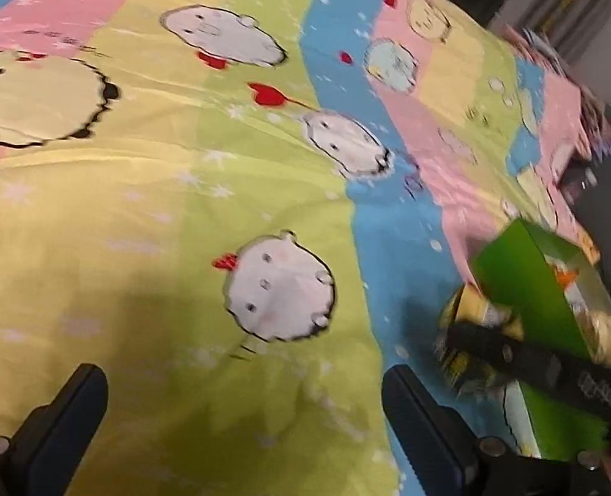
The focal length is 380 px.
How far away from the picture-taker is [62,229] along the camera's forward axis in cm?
15.6

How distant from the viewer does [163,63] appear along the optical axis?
291 millimetres

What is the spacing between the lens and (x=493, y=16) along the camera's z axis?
3.925 ft

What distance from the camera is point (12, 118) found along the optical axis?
17.1cm

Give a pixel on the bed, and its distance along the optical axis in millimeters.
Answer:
(125,209), 184 millimeters

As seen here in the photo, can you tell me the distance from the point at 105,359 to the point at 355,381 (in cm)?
12.4

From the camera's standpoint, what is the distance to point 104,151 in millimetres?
198

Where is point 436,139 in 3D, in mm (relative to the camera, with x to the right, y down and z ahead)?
(190, -155, 499)

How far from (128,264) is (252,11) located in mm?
444

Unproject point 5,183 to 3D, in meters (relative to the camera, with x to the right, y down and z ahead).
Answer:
(-0.153, -0.036, 0.147)

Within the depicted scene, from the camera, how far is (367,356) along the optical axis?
0.667 feet

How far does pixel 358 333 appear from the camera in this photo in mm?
212

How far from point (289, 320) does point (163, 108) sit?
180 mm

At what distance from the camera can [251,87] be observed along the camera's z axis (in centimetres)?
33.3

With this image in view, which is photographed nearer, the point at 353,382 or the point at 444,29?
the point at 353,382

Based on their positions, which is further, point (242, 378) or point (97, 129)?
point (97, 129)

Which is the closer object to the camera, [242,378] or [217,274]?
[242,378]

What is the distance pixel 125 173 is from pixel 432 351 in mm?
222
